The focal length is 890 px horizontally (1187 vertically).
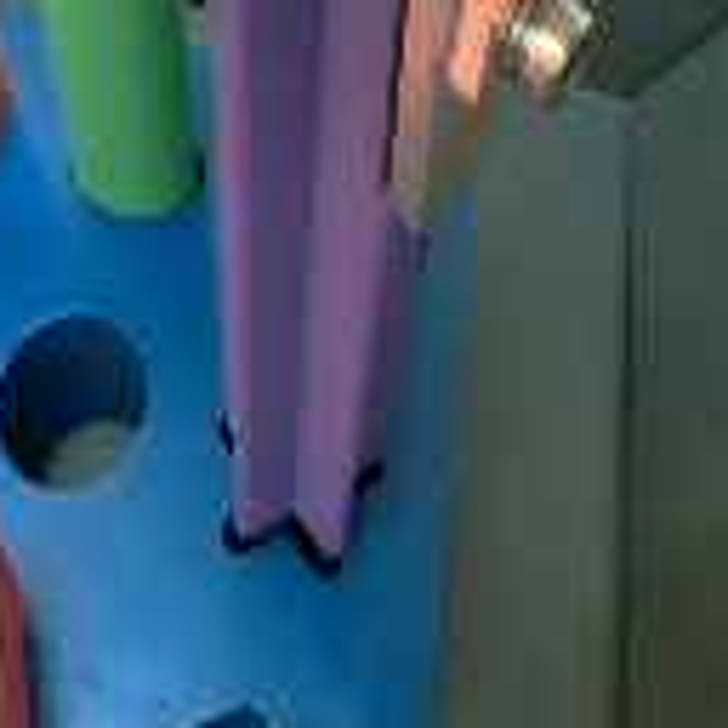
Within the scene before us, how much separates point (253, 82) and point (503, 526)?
195mm

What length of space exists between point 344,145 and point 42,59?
0.668 ft

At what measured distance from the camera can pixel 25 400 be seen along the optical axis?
0.876 ft

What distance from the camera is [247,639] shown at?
0.749ft

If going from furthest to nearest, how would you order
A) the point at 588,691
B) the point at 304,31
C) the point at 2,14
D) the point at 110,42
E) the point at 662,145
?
the point at 662,145 > the point at 2,14 > the point at 588,691 > the point at 110,42 > the point at 304,31

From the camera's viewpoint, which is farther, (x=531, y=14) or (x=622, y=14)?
(x=622, y=14)

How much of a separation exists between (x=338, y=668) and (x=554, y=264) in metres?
0.17

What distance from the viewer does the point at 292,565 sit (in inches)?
9.33

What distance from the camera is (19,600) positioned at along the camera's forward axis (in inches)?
8.38

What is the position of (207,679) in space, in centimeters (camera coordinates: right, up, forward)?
(-3.9, -5.8, 22.4)

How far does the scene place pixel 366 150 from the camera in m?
0.14

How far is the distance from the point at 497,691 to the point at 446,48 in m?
0.20

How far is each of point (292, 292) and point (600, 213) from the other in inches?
8.60

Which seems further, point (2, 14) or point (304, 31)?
point (2, 14)

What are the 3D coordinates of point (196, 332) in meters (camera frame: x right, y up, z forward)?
(-0.050, 0.007, 0.262)

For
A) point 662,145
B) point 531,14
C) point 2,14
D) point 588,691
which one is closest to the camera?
point 531,14

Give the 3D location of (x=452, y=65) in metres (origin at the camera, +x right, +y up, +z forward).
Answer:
(0.011, 0.028, 0.109)

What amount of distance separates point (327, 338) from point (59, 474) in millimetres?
150

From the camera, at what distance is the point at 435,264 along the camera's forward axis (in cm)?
27.9

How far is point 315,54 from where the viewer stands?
132 millimetres

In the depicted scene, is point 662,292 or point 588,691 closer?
point 588,691

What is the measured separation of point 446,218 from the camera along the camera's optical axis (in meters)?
0.29

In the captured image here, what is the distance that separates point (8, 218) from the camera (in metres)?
0.27
